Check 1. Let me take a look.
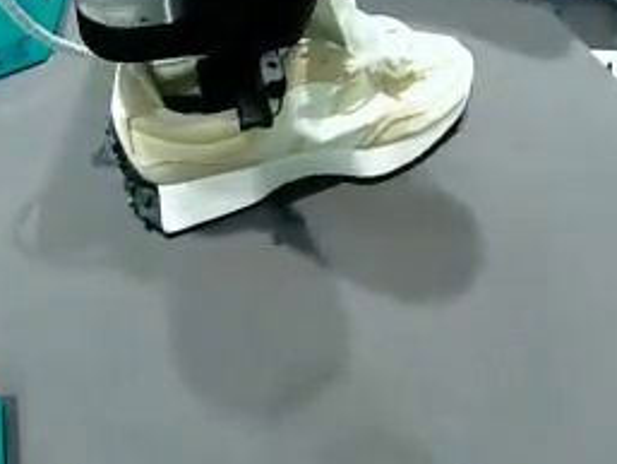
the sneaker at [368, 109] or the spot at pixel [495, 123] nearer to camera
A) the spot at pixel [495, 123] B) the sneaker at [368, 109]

B

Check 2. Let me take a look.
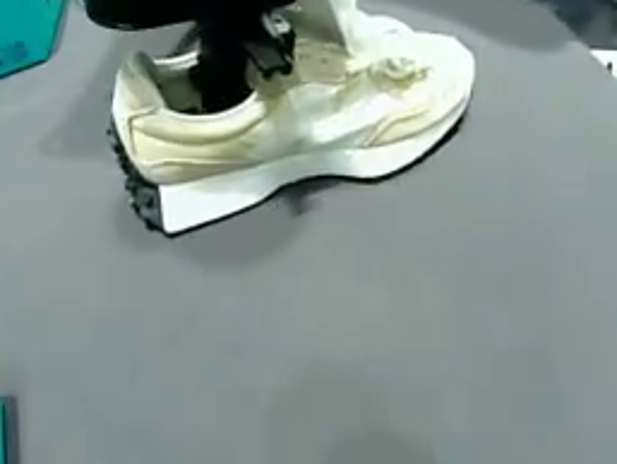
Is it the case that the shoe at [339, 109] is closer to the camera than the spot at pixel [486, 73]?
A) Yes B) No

A

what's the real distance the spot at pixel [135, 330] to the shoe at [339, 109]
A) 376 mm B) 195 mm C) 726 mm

B

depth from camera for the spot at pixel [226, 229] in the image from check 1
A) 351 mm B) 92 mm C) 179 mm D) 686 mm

A

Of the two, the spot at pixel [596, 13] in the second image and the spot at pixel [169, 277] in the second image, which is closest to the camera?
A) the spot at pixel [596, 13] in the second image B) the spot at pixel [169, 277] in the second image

B

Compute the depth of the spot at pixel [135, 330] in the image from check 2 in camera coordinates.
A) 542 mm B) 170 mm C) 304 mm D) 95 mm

C

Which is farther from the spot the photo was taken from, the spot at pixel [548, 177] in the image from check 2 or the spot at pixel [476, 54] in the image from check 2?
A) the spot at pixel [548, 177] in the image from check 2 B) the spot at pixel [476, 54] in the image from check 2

B

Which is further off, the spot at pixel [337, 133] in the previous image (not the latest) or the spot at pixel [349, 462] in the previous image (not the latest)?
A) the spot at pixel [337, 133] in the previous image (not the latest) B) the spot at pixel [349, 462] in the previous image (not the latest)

A

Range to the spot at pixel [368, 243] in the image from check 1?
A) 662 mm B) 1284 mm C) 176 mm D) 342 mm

D

